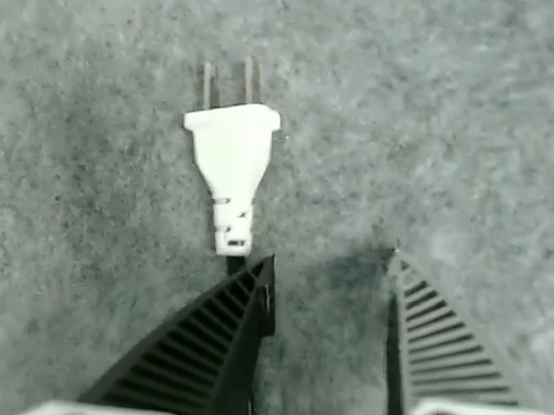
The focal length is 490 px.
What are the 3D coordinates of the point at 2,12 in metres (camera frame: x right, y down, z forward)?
(-0.080, -0.057, 0.146)

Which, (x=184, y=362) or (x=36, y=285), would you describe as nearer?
(x=184, y=362)

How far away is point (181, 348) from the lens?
0.310 feet

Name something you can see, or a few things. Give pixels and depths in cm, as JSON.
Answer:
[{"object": "white two-prong plug", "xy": [230, 173], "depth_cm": 12.0}]

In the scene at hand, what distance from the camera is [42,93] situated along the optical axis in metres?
0.14

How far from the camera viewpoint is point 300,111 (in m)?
0.12

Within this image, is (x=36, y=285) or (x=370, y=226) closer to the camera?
(x=370, y=226)

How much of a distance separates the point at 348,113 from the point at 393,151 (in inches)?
0.54

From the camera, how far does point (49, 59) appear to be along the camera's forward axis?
14.0 cm

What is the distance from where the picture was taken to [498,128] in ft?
0.33

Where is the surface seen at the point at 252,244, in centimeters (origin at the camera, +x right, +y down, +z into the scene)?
(-0.6, 0.9, 11.9)

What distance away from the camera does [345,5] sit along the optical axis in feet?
0.36

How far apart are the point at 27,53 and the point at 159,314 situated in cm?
8.3

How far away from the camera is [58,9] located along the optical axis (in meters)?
0.14

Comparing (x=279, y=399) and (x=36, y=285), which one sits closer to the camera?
(x=279, y=399)

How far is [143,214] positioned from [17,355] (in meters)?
0.06

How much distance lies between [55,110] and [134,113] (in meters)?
0.03

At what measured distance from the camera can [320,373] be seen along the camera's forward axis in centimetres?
11.3
